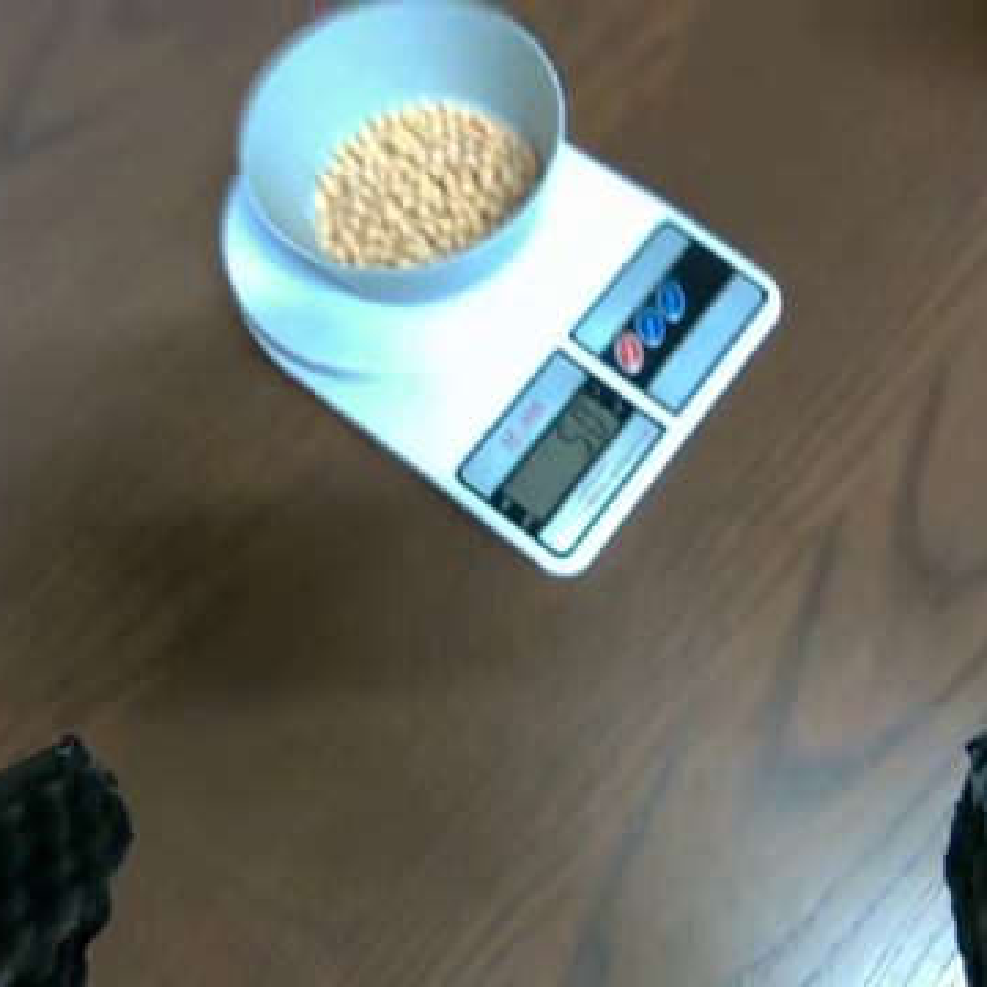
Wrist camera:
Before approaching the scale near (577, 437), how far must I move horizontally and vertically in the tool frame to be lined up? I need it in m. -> Right 0.014 meters, down 0.063 meters
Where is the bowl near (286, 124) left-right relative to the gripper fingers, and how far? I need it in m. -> Left 0.099 meters
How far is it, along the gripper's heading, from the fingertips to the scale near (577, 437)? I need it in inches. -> 10.1 inches
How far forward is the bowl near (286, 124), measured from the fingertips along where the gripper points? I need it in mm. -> 302 millimeters
